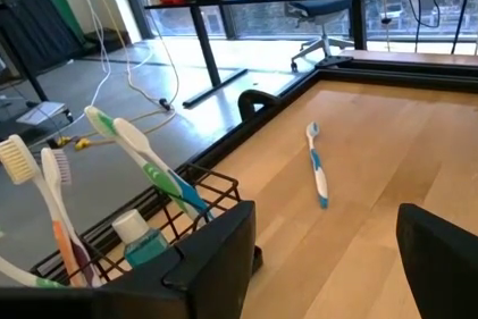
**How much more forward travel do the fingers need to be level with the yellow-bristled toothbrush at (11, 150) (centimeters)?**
12.9 cm

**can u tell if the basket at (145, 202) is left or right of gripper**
left

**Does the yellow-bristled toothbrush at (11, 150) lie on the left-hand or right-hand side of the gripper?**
left

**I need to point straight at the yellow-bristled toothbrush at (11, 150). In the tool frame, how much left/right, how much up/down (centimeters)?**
19.5 cm to the left and 2.5 cm down

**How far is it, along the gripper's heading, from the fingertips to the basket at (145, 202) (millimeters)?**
307 mm

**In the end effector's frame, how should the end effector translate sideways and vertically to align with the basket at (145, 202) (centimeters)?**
19.1 cm to the left and 15.6 cm down

